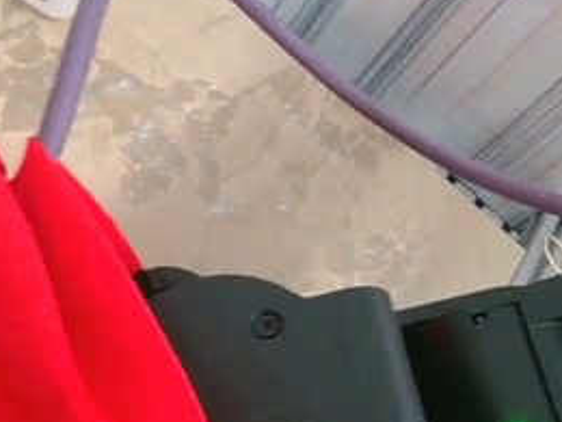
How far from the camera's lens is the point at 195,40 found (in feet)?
2.02

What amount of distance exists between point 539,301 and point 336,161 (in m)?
0.39

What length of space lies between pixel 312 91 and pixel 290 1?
0.12 m

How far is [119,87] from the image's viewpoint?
0.56 meters

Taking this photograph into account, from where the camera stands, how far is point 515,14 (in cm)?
65.0

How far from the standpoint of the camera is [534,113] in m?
0.68

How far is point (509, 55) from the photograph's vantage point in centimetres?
66.9

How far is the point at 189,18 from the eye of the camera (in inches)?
24.52

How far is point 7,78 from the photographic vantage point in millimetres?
516

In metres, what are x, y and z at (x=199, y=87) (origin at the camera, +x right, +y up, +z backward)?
(-0.057, 0.085, -0.593)

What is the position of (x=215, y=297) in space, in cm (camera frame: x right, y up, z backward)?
(-1.5, -1.9, -18.4)

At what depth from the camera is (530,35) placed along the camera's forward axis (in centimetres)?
65.3

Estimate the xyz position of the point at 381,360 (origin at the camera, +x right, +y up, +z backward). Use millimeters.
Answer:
(20, -30, -172)

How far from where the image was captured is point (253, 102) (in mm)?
610

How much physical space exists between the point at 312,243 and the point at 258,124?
3.78 inches

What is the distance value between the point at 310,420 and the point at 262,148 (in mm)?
431
